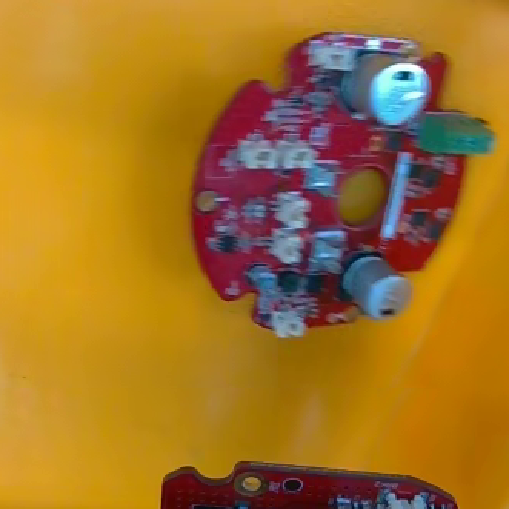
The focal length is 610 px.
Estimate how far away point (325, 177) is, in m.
0.174
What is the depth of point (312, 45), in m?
0.154
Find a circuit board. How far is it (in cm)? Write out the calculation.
Pixel: (265, 199)
Opposite edges: (258, 321), (399, 39)
Size in pixels = √((399 - 258)² + (321 - 39)²) = 315 px
True size ≈ 9.1 cm
Depth = focal length · true size / size in pixels = 610 · 9.1 / 315 = 17.6 cm
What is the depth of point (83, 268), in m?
0.186
